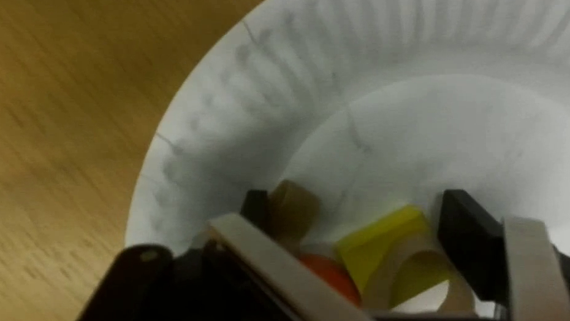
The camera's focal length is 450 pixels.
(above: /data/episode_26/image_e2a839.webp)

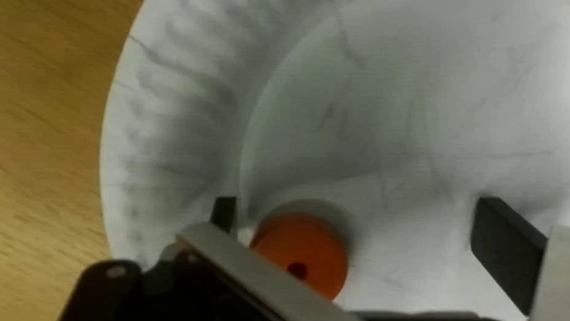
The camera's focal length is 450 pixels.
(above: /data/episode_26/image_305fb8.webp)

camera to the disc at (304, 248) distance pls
It's 159 mm away.
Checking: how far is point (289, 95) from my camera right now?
Maybe 157 mm.
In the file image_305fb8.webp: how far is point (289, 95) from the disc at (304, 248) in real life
Looks like 54 mm.
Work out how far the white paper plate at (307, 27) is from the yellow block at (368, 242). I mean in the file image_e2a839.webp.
Roughly 78 mm.
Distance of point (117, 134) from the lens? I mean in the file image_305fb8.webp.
Its depth is about 158 mm.
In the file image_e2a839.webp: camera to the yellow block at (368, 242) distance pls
Around 162 mm.
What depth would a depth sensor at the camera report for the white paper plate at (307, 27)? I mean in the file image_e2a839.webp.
It's roughly 150 mm from the lens.
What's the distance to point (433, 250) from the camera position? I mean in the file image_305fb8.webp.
Roughly 173 mm from the viewpoint.
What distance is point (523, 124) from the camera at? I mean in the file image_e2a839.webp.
I'd estimate 164 mm.
